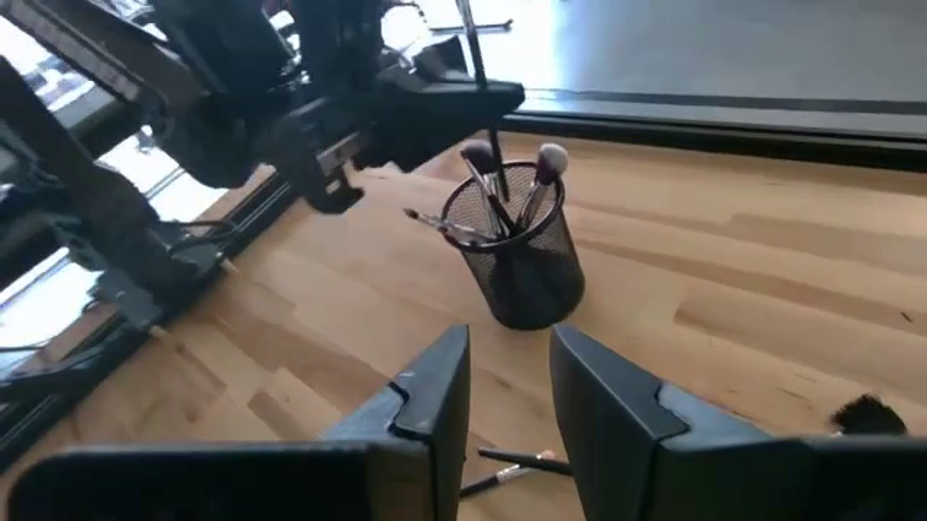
wrist-cam vertical offset from the tool axis to the makeup brush near (x=863, y=417)	11 cm down
side offset from the jaws to the makeup brush near (x=863, y=417)	20 cm to the right
jaw tips to the makeup brush near (x=863, y=417) forward along the gripper's pointing direction	11 cm
